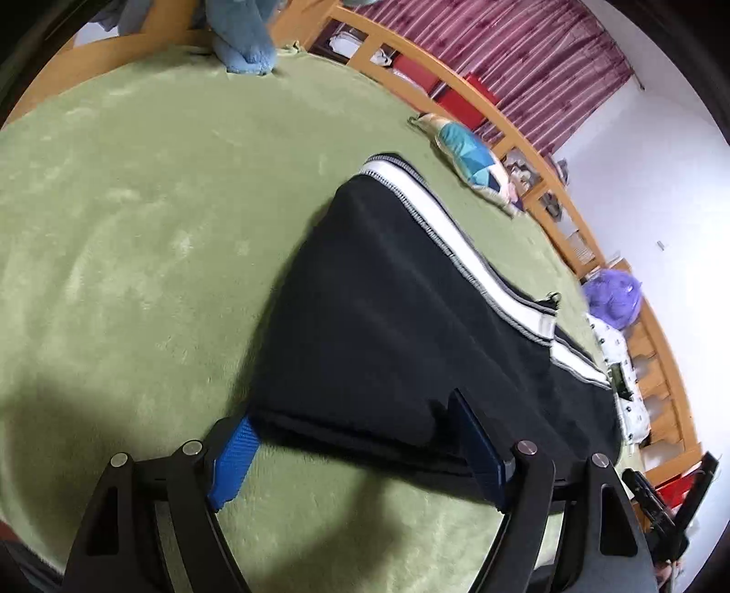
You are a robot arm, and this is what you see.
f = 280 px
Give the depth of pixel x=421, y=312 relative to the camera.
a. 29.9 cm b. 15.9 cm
b. 15.9 cm
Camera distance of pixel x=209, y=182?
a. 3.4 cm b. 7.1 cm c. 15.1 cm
c. 15.1 cm
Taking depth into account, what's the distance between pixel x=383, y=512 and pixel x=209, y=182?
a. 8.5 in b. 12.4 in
a. 8.5 in
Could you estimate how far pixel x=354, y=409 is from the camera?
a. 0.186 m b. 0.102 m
b. 0.102 m
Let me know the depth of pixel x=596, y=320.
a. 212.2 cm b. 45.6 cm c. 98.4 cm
c. 98.4 cm
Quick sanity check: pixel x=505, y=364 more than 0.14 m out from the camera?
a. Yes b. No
a. Yes
